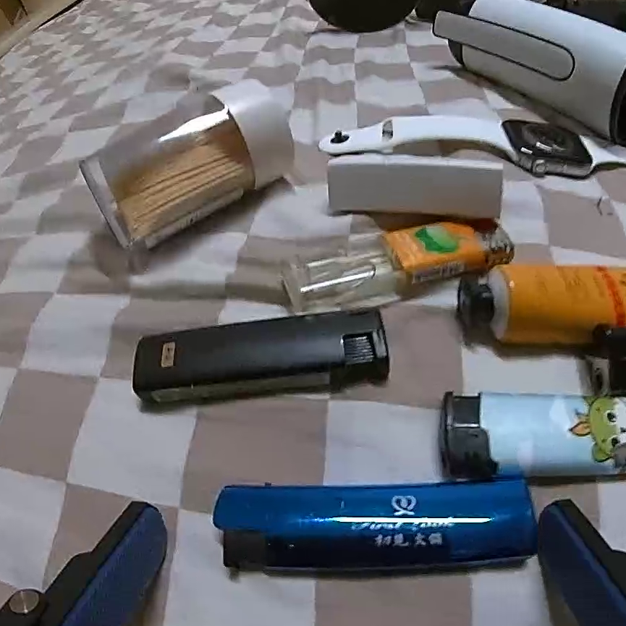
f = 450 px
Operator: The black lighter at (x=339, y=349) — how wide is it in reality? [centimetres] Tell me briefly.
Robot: Measured across, the black lighter at (x=339, y=349) comes to 2 cm.
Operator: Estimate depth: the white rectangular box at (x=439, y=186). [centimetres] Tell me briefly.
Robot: The white rectangular box at (x=439, y=186) lies at roughly 14 cm from the camera.
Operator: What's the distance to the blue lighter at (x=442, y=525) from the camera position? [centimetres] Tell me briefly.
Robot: From where the picture was taken, the blue lighter at (x=442, y=525) is about 10 cm away.
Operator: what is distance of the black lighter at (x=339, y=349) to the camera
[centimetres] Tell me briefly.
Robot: The distance between the lens and the black lighter at (x=339, y=349) is 13 cm.
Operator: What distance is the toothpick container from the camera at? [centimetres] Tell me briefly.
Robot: From the lens, the toothpick container is about 16 cm away.
